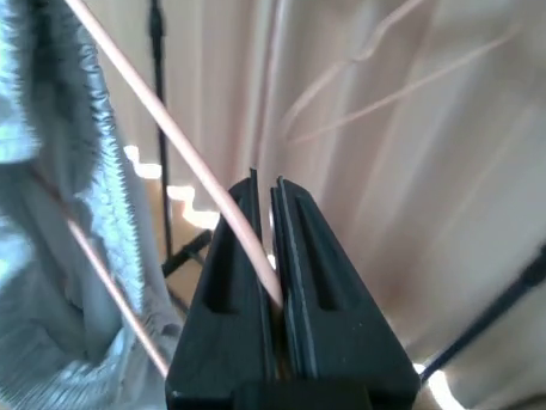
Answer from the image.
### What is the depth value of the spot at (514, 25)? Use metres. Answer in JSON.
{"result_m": 0.609}

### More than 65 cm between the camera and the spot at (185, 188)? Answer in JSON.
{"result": true}

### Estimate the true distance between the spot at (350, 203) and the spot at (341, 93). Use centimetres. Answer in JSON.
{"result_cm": 30.6}

